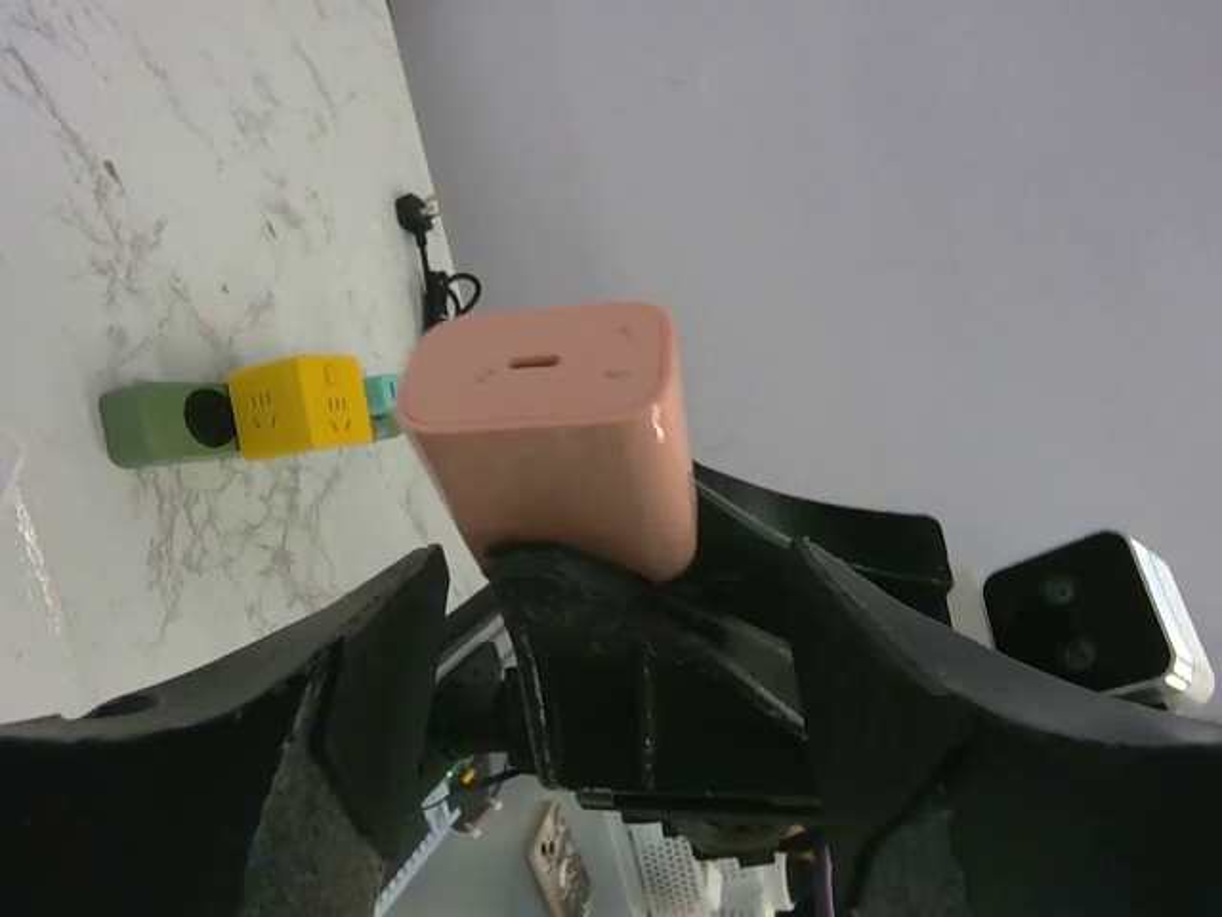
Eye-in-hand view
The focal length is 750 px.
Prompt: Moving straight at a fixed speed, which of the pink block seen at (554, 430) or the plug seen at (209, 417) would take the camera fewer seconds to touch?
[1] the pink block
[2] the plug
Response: 1

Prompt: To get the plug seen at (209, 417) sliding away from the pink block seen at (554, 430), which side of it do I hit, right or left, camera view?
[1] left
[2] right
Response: 2

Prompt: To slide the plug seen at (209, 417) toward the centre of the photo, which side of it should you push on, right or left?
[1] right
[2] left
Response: 2

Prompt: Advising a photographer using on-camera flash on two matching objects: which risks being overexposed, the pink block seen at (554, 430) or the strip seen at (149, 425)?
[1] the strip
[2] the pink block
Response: 2

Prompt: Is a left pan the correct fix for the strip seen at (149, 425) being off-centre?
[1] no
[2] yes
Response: 2

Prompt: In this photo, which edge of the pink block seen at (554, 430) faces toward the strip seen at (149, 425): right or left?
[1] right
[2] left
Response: 2

